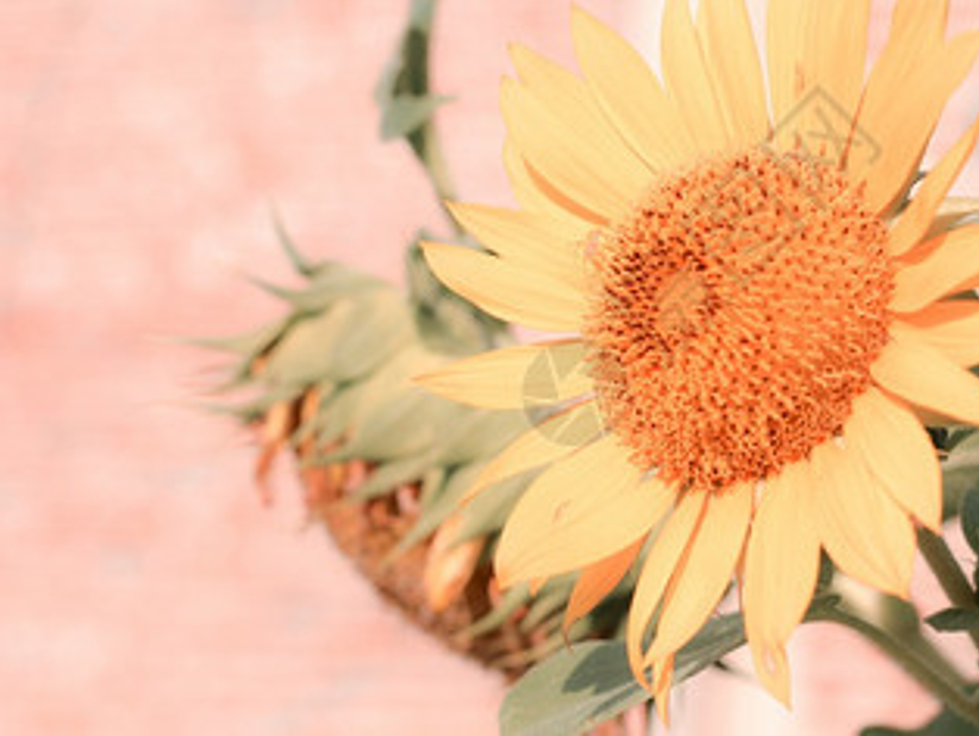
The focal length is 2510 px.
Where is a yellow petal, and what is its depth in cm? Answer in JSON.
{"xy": [781, 572], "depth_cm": 56.5}
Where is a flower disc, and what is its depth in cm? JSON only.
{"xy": [737, 316], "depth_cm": 62.1}
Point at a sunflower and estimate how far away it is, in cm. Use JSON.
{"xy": [737, 300], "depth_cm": 62.2}
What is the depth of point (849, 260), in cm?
60.2
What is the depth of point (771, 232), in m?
0.627
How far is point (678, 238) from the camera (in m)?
0.636
